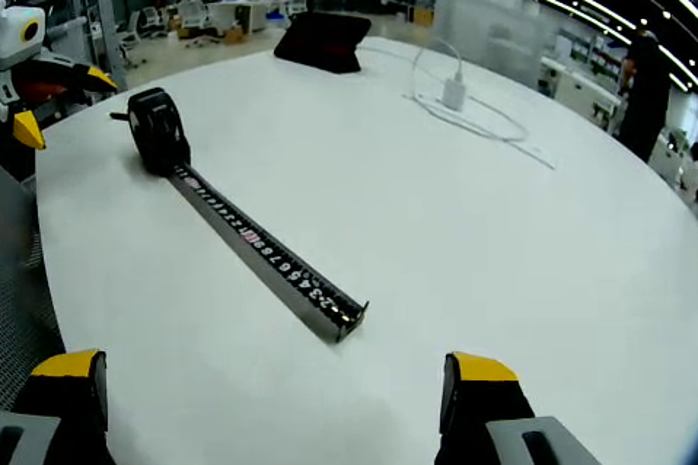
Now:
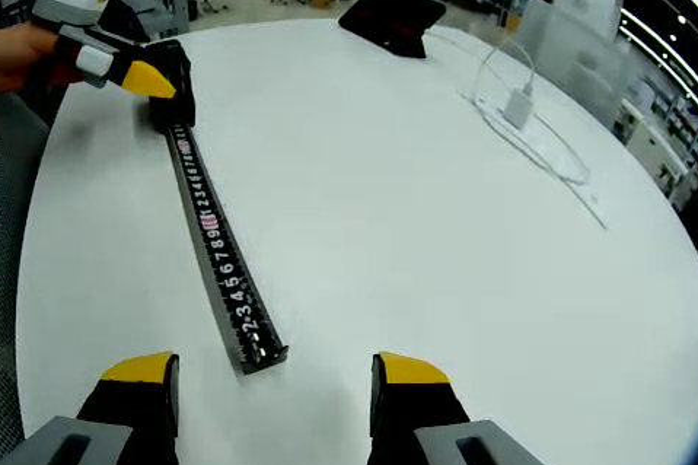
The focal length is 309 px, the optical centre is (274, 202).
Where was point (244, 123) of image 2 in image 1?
[235, 154]
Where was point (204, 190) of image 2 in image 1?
[232, 213]
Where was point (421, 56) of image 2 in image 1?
[357, 69]
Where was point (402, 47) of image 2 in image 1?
[339, 65]
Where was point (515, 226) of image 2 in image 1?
[480, 184]
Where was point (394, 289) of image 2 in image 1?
[412, 249]
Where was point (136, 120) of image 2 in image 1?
[127, 168]
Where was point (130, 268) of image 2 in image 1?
[190, 296]
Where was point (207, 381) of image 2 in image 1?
[307, 362]
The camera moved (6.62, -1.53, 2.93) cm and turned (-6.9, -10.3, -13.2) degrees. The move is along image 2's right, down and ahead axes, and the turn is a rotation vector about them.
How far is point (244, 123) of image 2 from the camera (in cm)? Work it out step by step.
In image 1: (235, 154)
Lens distortion: small
With the camera's turn undone = (235, 154) rotated by (6.9, 10.3, 13.2) degrees = (307, 114)
Shift in x = 307 − 244 = 63 px
Pixels from centre = 307 − 274 = 33 px
Depth = (focal length × move right − pixels from centre × move ahead) / shift = (309 × 6.62 − 33 × 2.93) / 63 = (2045.58 − 96.69) / 63 = 1948.89 / 63 = 30.9 cm
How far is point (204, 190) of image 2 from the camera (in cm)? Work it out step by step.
In image 1: (232, 213)
Lens distortion: small
With the camera's turn undone = (232, 213) rotated by (6.9, 10.3, 13.2) degrees = (290, 173)
Shift in x = 290 − 204 = 86 px
Pixels from centre = 290 − 274 = 16 px
Depth = (focal length × move right − pixels from centre × move ahead) / shift = (309 × 6.62 − 16 × 2.93) / 86 = (2045.58 − 46.88) / 86 = 1998.7 / 86 = 23.2 cm
